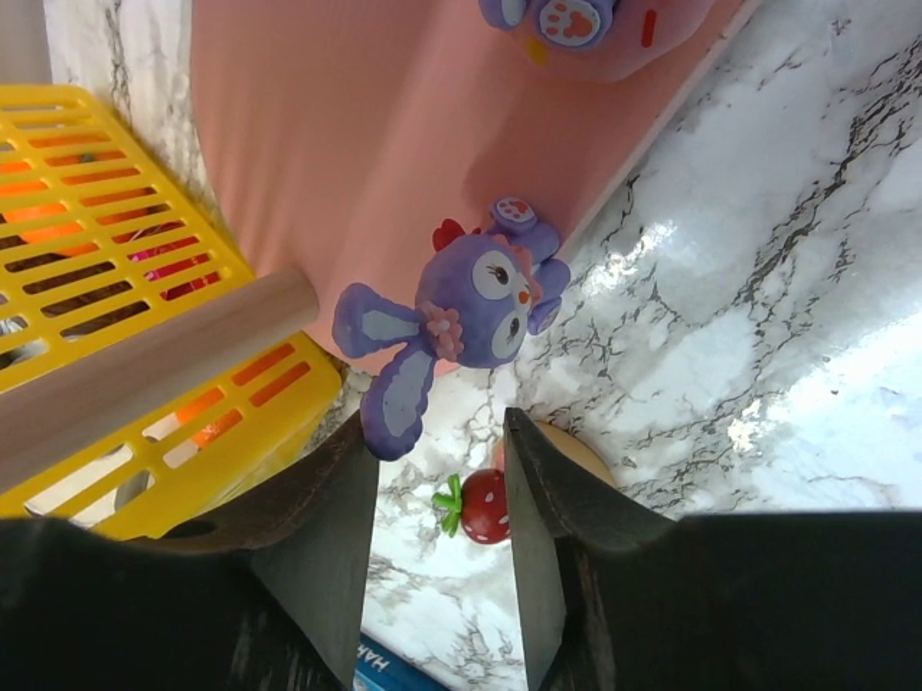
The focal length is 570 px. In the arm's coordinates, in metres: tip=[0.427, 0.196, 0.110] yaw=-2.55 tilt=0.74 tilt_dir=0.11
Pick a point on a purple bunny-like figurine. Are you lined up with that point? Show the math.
Purple bunny-like figurine: pixel (491, 284)
Spot straight below the gripper: (601, 299)
Error right in the picture: about 0.005 m, ignoring height (the point only appears left of the landing spot because of the viewpoint)
Error up in the picture: about 0.035 m
Picture right, in the arm's axes = (cos(yaw), sin(yaw)) = (cos(-2.55), sin(-2.55)) = (-0.830, -0.558)
Picture up, in the arm's axes = (-sin(yaw), cos(yaw)) = (0.558, -0.830)
Move = error right * picture right + error up * picture up = 0.005 * (-0.830, -0.558) + 0.035 * (0.558, -0.830) = (0.015, -0.032) m
Target = tip + move = (0.427, 0.196) + (0.015, -0.032) = (0.442, 0.164) m
Length of the move = sqrt(0.015^2 + (-0.032)^2) = 0.035 m
Lined up (within 0.02 m)? 0.035 >= 0.02, so no
